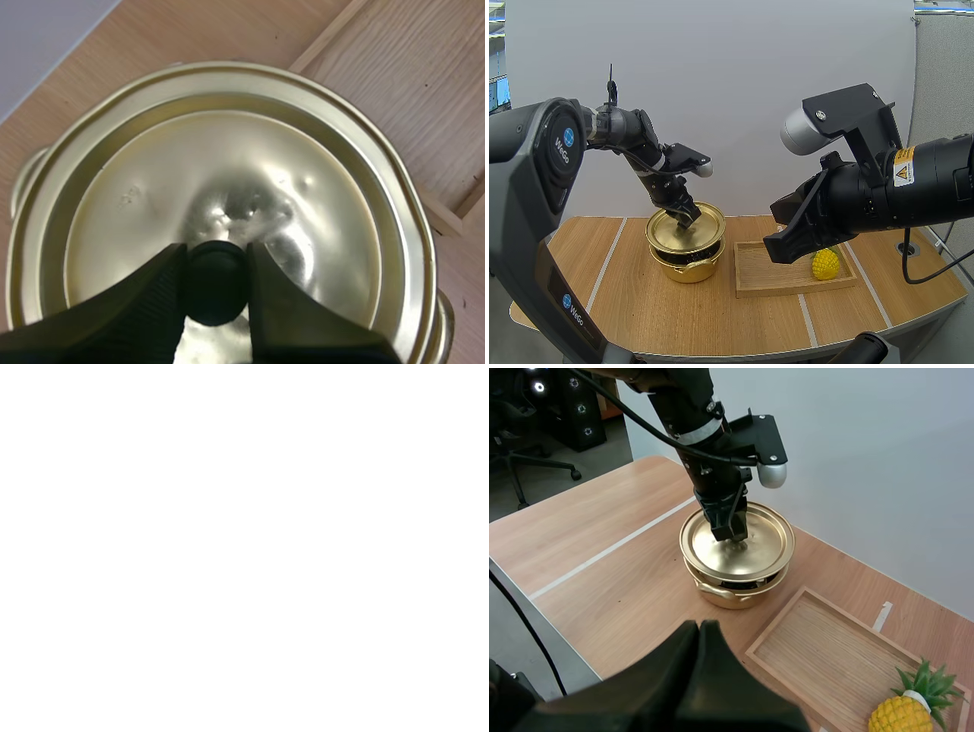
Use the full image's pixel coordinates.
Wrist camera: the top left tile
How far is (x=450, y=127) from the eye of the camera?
0.751 ft

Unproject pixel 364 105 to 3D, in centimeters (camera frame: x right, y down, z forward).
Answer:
(8.9, -5.6, 23.4)

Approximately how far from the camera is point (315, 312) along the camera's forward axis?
0.074 metres

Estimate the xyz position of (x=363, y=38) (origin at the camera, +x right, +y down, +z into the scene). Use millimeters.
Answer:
(91, -108, 239)

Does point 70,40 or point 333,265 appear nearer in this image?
point 333,265

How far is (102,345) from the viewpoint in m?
0.067

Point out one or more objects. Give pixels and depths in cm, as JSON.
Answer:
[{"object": "lid", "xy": [163, 178], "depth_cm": 14.8}]

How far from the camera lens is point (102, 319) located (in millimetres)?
72

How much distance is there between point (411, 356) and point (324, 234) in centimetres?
5.8

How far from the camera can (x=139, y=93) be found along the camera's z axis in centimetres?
14.2

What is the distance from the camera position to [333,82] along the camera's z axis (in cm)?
23.7

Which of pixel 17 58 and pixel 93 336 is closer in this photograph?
pixel 93 336

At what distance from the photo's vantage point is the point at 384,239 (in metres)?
0.139

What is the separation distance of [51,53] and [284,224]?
238 mm

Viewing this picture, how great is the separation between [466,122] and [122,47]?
0.268m

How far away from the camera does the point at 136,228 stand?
14.8 cm

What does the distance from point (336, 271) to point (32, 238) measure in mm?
130

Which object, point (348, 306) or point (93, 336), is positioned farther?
point (348, 306)
